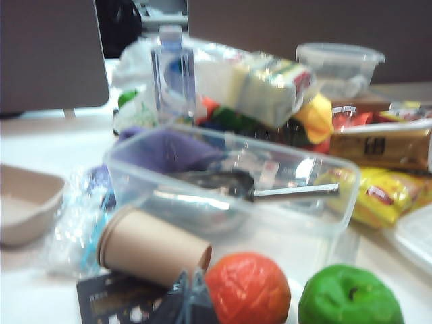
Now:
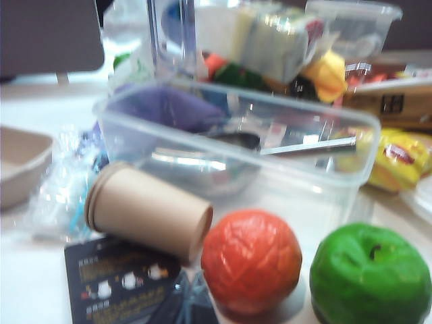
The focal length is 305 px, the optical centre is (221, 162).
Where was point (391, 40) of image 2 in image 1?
[379, 75]
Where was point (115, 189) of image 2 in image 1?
[124, 232]
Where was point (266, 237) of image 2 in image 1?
[258, 279]
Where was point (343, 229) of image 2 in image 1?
[326, 271]
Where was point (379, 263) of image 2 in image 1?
[356, 303]
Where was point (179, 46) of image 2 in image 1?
[181, 93]
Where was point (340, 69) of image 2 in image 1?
[327, 113]
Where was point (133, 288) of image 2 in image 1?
[139, 321]
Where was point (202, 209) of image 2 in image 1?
[202, 250]
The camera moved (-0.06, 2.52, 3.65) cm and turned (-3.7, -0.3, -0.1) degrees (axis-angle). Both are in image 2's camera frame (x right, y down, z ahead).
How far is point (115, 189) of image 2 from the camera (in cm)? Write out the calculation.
Match in image 1: (124, 232)
Lens distortion: small
Without the rotation = (124, 232) rotated by (3.7, 0.3, 0.1) degrees = (127, 211)
Parallax in y = 211 - 189 = 22 px
Pixels from centre = 211 - 162 = 49 px
Depth = (focal length × move down - pixels from centre × move ahead) / parallax = (305 × 2.52 - 49 × 3.65) / 22 = (768.6 - 178.85) / 22 = 589.75 / 22 = 26.8 cm
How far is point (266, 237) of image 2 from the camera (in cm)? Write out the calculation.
Match in image 1: (258, 279)
Lens distortion: small
Without the rotation = (258, 279) rotated by (3.7, 0.3, 0.1) degrees = (259, 257)
Parallax in y = 257 - 237 = 20 px
Pixels from centre = 257 - 162 = 95 px
Depth = (focal length × move down - pixels from centre × move ahead) / parallax = (305 × 2.52 - 95 × 3.65) / 20 = (768.6 - 346.75) / 20 = 421.85 / 20 = 21.1 cm
